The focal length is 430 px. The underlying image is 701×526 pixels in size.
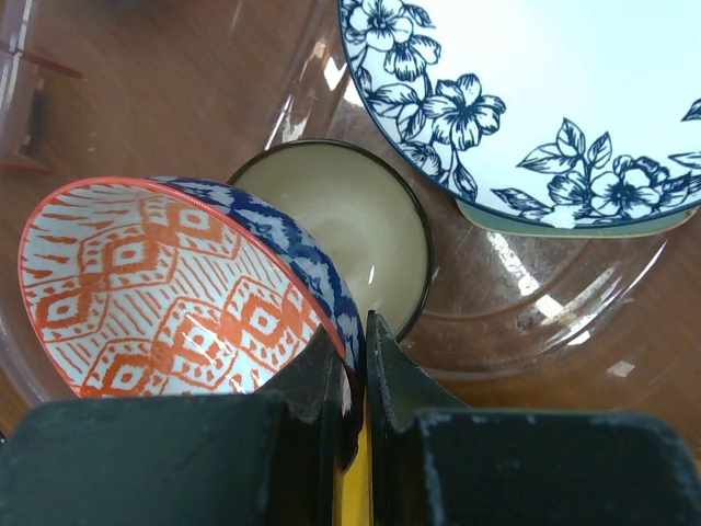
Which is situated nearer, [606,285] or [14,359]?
[606,285]

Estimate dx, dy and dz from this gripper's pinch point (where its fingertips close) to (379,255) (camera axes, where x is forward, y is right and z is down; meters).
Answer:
(0.118, 0.014, -0.026)

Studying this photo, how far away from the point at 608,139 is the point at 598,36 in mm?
46

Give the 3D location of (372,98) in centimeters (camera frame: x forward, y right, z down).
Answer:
(20.0, 0.6, -8.0)

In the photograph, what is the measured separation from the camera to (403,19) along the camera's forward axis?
0.204m

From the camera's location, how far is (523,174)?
0.198 meters

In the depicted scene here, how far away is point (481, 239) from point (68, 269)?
0.225 m

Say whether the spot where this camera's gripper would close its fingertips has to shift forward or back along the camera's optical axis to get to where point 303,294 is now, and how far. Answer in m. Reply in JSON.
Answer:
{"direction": "back", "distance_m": 0.047}

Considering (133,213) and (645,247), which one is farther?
(645,247)

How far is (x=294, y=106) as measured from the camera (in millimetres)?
296

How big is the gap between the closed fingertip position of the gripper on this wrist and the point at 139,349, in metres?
0.089

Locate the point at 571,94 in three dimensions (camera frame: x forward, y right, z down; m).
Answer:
(0.194, 0.096, -0.079)

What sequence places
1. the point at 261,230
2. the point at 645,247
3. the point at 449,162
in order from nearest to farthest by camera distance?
1. the point at 261,230
2. the point at 449,162
3. the point at 645,247

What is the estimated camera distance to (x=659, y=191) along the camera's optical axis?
18.0 cm

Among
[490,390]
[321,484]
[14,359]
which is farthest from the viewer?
[14,359]

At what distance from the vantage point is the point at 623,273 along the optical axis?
263mm

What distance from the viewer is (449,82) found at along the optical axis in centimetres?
20.4

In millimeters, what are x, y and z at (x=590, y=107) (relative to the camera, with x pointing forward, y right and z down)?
(192, 104, -73)

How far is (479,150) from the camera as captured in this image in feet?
0.663

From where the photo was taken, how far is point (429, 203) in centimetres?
28.5

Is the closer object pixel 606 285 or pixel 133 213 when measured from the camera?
pixel 133 213

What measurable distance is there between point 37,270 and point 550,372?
10.92 inches

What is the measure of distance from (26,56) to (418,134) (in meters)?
0.335

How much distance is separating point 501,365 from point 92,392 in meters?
0.233

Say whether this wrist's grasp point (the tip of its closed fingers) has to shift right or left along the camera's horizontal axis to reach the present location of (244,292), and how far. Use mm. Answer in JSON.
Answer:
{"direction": "left", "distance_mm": 43}

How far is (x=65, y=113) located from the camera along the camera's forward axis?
0.335 metres

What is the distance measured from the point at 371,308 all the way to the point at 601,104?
0.161 meters
